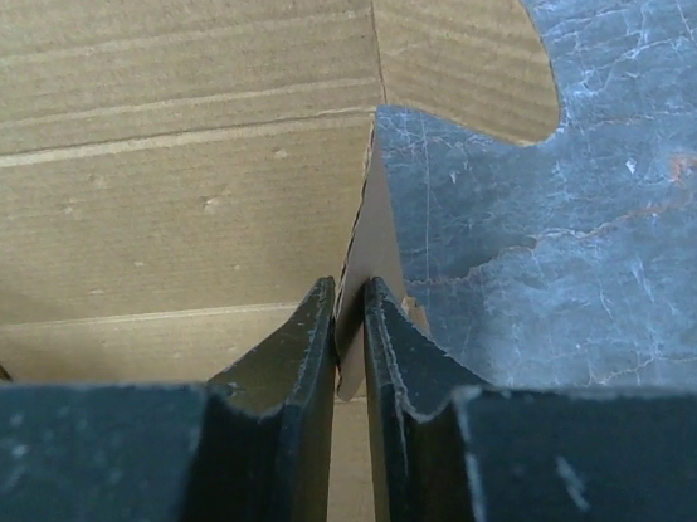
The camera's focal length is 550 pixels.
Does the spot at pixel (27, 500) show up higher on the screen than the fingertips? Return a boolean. false
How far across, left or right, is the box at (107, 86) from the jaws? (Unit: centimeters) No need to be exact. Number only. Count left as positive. 5
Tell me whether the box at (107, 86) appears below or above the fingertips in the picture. above
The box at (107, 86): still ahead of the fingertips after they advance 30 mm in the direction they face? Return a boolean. false
